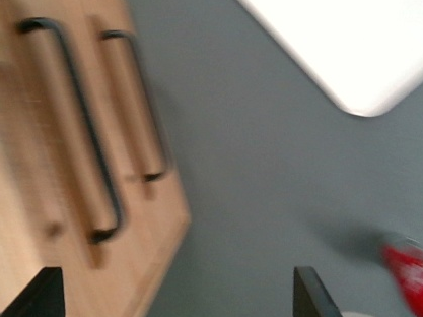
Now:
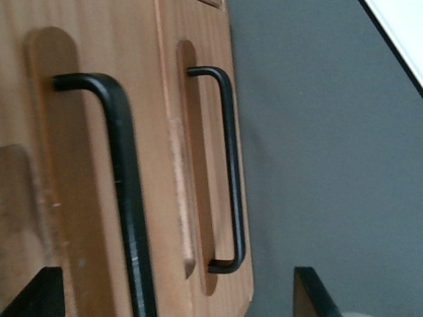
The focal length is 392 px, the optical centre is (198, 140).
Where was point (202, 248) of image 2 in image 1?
[139, 165]
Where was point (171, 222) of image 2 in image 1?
[110, 139]
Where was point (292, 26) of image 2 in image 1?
[172, 2]
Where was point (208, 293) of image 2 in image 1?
[149, 198]
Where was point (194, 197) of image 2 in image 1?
[123, 127]
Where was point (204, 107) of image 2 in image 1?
[117, 65]
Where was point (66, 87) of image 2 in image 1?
[29, 29]
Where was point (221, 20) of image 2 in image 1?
[117, 5]
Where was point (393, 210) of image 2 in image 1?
[271, 123]
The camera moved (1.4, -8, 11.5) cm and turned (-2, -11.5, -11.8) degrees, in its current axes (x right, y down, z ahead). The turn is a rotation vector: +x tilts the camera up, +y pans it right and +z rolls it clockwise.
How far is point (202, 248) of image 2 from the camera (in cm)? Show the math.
In image 1: (139, 165)
Lens distortion: small
Without the rotation = (139, 165) rotated by (2, 11.5, 11.8) degrees = (215, 147)
Shift in y = 147 − 248 = -101 px
Pixels from centre = 147 − 140 = 7 px
Depth = (focal length × move down − pixels from centre × move ahead) / shift = (392 × (-8) − 7 × 11.5) / (-101) = (-3136 − 80.5) / (-101) = -3216.5 / (-101) = 31.8 cm
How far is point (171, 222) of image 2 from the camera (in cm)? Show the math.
In image 1: (110, 139)
Lens distortion: small
Without the rotation = (110, 139) rotated by (2, 11.5, 11.8) degrees = (193, 116)
Shift in y = 116 − 222 = -106 px
Pixels from centre = 116 − 140 = -24 px
Depth = (focal length × move down − pixels from centre × move ahead) / shift = (392 × (-8) − (-24) × 11.5) / (-106) = (-3136 − (-276)) / (-106) = -2860 / (-106) = 27.0 cm
